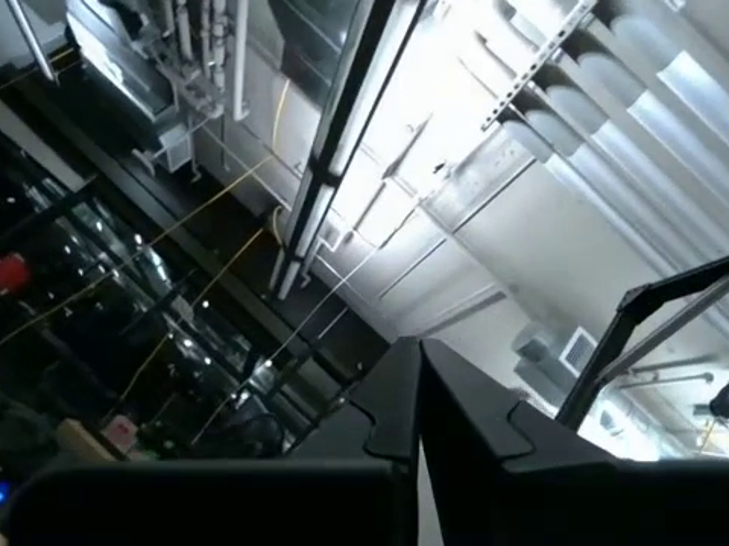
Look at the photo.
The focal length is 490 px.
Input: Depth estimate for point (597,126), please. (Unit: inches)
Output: I'd estimate 70.5 inches.
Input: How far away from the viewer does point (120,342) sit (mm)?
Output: It's about 3938 millimeters away.
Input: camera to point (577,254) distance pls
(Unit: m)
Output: That's 2.473 meters.
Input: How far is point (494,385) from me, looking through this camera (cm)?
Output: I'd estimate 7.9 centimeters.
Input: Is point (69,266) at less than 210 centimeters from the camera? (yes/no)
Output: no
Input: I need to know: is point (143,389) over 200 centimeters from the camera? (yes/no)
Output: yes
